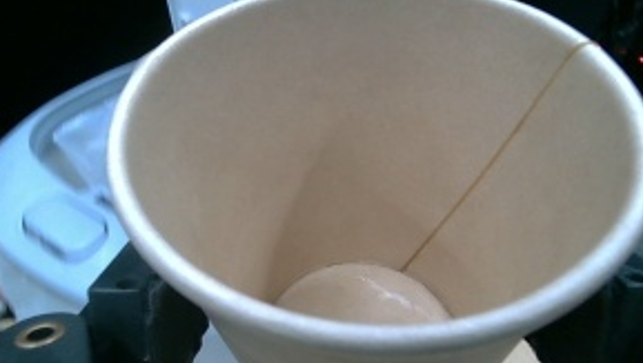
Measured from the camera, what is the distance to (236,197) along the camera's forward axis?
0.346 feet

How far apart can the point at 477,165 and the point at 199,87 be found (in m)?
0.061

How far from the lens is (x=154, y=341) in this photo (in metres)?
0.069

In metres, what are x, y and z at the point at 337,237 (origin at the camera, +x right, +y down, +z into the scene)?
(0.005, 0.018, 0.153)

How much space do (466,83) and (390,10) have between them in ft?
0.067

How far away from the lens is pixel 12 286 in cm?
21.3

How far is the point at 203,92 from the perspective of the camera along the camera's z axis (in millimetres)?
85

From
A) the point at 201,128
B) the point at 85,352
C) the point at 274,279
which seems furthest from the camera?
the point at 274,279

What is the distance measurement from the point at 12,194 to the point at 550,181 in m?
0.216

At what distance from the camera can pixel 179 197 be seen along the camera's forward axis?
8.1 centimetres

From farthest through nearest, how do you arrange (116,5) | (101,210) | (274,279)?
1. (116,5)
2. (101,210)
3. (274,279)

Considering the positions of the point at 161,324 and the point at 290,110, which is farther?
the point at 290,110

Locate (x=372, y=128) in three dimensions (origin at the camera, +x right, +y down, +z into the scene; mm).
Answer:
(12, -13, 119)

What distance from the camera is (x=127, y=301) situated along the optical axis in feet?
0.222

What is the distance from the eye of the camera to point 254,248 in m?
0.125

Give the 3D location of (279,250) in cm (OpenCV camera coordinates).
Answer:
(-1.2, 2.0, 14.0)

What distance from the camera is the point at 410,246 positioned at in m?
0.149

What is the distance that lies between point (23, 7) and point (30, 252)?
4.683 feet

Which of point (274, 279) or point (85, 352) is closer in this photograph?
point (85, 352)

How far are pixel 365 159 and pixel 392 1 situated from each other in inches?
1.81

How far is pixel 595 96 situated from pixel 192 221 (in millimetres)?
69

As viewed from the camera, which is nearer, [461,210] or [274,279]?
[461,210]

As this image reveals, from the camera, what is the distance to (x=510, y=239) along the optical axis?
0.097m
